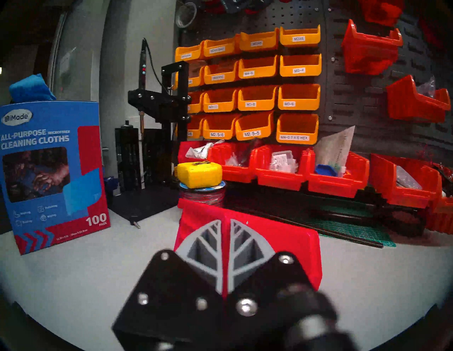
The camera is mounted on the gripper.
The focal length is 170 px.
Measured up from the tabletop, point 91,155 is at 146 millimetres.
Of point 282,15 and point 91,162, point 91,162 is lower.
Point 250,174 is 101 millimetres above the tabletop.
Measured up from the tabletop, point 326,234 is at 0 millimetres.
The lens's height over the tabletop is 187 millimetres.
